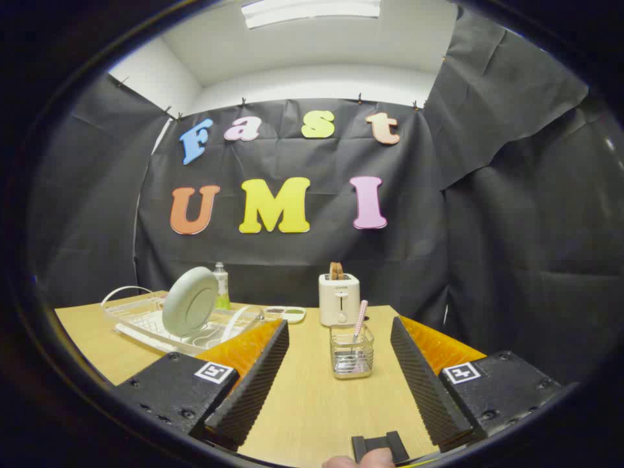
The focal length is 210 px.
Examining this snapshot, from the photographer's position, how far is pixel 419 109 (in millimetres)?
1019

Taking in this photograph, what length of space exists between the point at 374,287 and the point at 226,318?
2.260ft

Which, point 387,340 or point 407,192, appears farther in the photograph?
point 407,192

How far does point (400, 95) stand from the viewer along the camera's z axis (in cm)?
109.7

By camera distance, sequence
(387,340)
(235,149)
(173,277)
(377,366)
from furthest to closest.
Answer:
(235,149) > (173,277) > (387,340) > (377,366)

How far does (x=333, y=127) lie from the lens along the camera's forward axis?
1.053m

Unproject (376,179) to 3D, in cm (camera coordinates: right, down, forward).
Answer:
(31.8, -32.5, 100.1)

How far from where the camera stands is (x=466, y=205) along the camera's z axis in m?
0.751

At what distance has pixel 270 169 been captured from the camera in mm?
1029

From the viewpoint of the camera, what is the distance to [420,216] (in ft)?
3.105

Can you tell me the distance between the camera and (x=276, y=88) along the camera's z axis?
3.874ft

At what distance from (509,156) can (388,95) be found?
1086 millimetres

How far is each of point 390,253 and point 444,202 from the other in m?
0.443

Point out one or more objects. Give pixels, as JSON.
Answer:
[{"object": "table", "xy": [311, 409]}, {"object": "spoon", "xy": [360, 318]}, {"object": "bottle", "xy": [221, 285]}, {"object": "plate", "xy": [190, 301]}]

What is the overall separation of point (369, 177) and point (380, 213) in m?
0.225

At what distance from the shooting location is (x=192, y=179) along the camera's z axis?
1027mm

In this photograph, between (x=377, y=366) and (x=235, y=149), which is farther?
(x=235, y=149)

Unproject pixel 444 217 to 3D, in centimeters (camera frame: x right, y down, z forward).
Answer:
(67.9, -10.5, 92.3)
